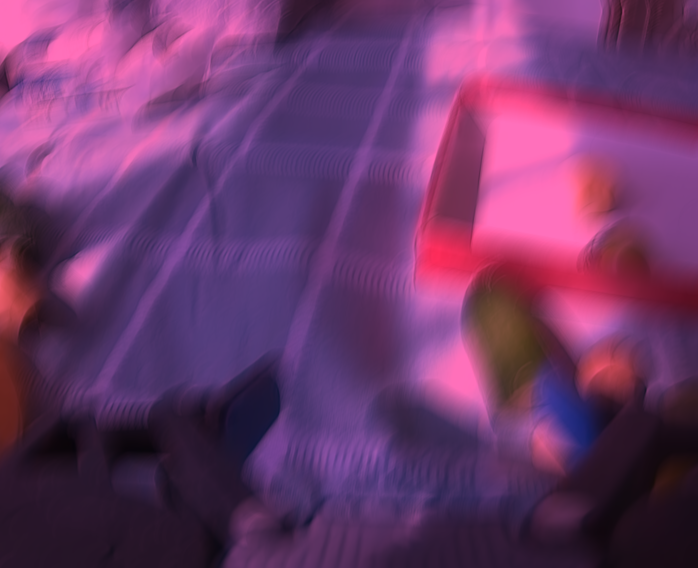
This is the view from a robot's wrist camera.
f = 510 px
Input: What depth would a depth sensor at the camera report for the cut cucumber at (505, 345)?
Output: 196 mm
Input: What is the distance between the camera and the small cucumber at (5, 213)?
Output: 277 mm
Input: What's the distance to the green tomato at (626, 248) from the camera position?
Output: 226 mm
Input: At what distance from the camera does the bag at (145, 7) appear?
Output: 491 mm
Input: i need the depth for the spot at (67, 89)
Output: 436 mm
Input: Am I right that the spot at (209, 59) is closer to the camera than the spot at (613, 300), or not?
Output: nope
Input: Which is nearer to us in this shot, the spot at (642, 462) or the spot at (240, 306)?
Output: the spot at (642, 462)
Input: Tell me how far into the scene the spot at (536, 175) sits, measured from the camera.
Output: 324 mm
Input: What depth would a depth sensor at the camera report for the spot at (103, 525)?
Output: 58 mm
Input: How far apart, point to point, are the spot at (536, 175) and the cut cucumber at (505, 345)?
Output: 173 mm
